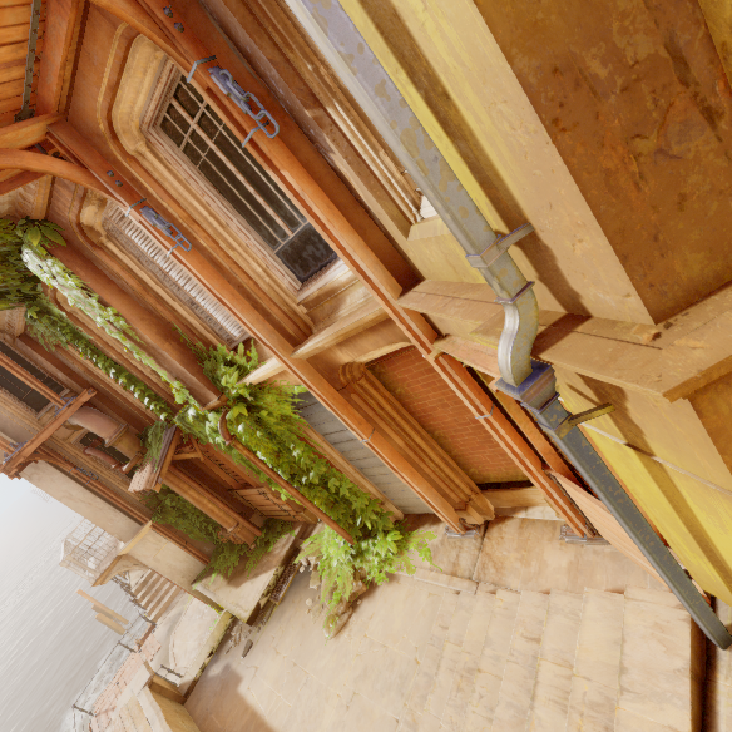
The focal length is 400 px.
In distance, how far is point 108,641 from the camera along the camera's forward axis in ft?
122

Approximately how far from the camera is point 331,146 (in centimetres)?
336

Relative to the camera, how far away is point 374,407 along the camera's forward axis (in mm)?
6343

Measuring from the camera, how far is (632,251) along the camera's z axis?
151 cm

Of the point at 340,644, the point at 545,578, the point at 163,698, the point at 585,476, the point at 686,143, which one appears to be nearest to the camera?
the point at 686,143

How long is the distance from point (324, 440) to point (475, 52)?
7.23 m

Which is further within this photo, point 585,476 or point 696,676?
point 696,676

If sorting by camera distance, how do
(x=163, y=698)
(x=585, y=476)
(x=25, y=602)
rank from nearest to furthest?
(x=585, y=476)
(x=163, y=698)
(x=25, y=602)

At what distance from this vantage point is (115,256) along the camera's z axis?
6.39 meters

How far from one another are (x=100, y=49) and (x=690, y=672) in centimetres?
746

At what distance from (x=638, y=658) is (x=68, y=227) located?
28.5ft

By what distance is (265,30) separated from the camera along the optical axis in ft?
9.64

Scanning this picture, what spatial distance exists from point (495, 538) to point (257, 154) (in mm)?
6760

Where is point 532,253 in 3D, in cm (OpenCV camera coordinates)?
(80, -54, 194)

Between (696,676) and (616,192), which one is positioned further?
(696,676)

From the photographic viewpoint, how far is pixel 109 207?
5563 mm

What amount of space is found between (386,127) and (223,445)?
8496 mm

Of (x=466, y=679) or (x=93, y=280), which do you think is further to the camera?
(x=93, y=280)

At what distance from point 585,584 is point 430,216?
17.7 ft

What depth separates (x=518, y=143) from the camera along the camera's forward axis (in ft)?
4.83

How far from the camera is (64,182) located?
542 cm

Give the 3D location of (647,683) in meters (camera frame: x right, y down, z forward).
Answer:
(2.21, 2.50, 3.23)

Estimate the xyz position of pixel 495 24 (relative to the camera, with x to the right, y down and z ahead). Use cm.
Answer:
(39, -103, 121)
